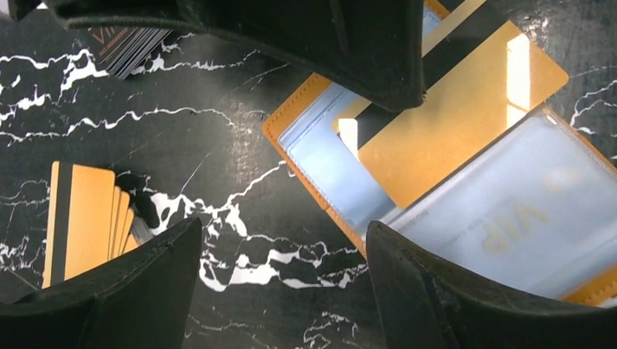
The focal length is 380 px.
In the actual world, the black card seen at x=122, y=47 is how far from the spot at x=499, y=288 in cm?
The distance is about 22.5 centimeters.
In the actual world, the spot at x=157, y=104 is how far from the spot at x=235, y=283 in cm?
The distance is about 12.0 centimeters.
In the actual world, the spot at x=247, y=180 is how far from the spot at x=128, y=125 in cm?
The distance is about 9.3 centimeters.
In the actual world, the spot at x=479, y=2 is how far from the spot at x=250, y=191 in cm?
The distance is about 14.2 centimeters.
